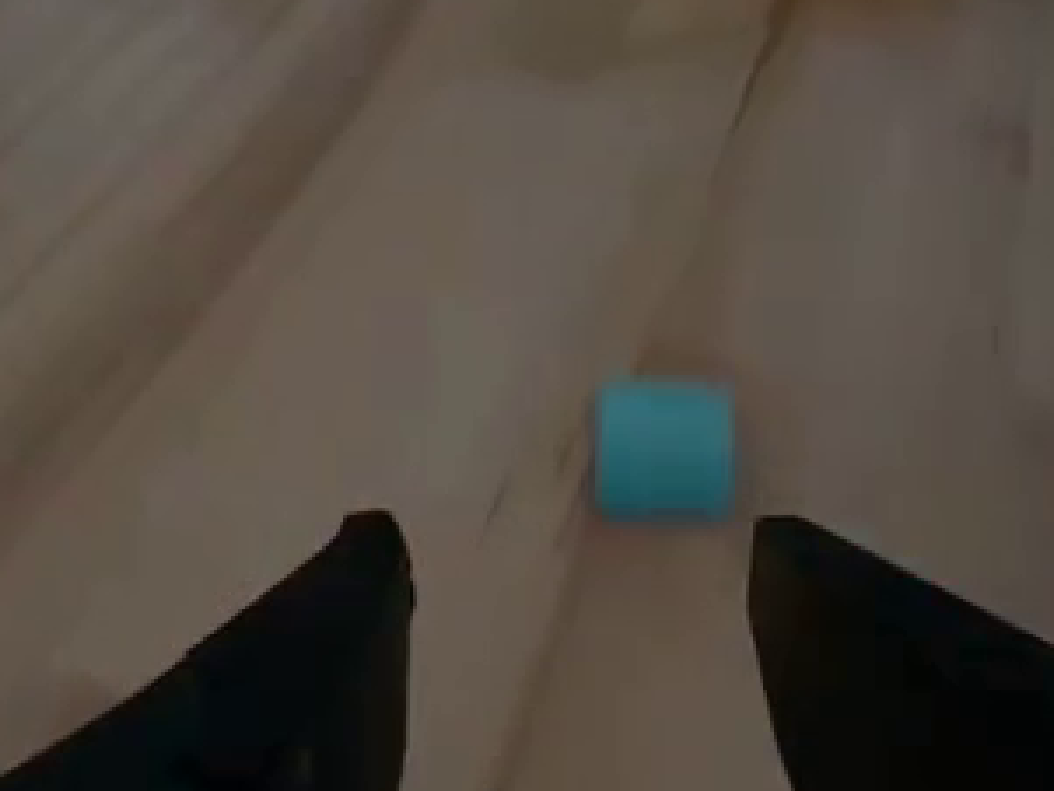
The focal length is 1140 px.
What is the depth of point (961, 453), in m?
0.276
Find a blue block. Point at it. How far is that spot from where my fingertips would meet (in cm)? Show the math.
Where the fingertips would meet: pixel (596, 577), depth ~ 11.0 cm
Blue block: pixel (667, 418), depth ~ 25.5 cm
Forward = object depth - fingertip depth = 25.5 - 11.0 = 14.5 cm
Right of the fingertips ~ 2.9 cm
Down from the fingertips ~ -1.0 cm
Total distance = sqrt(forward**2 + right**2 + down**2) = sqrt(14.5**2 + 2.9**2 + (-1.0)**2) = 14.8 cm
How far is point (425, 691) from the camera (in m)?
0.227
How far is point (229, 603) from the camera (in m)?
0.238
